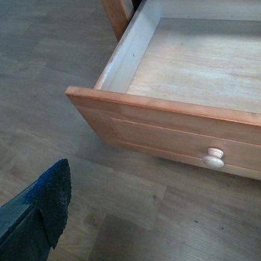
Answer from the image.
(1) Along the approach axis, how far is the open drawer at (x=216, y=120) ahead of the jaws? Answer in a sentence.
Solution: Along where the gripper points, the separation between its tips and the open drawer at (x=216, y=120) is 14.8 centimetres.
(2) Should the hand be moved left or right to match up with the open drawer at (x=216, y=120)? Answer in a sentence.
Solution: To grasp the open drawer at (x=216, y=120), the jaws have to slide right.
